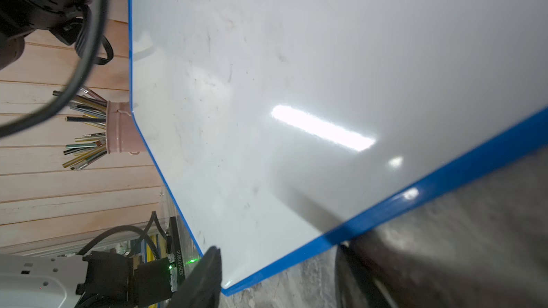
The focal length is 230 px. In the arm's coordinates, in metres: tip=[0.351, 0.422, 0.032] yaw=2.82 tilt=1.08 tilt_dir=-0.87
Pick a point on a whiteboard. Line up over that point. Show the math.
Whiteboard: pixel (320, 67)
Where the gripper would land: (315, 248)
Gap right in the image: about 0.021 m
Gap up in the image: about 0.069 m
Image right, in the arm's axes = (cos(yaw), sin(yaw)) = (cos(2.82), sin(2.82)) = (-0.949, 0.316)
Image up, in the arm's axes = (-sin(yaw), cos(yaw)) = (-0.316, -0.949)
Move = gap right * image right + gap up * image up = 0.021 * (-0.949, 0.316) + 0.069 * (-0.316, -0.949) = (-0.042, -0.059) m
Target = tip + move = (0.351, 0.422) + (-0.042, -0.059) = (0.309, 0.363) m
Distance to move = sqrt((-0.042)^2 + (-0.059)^2) = 0.072 m
Lined up before moving (within 0.02 m)? 0.072 >= 0.02, so no
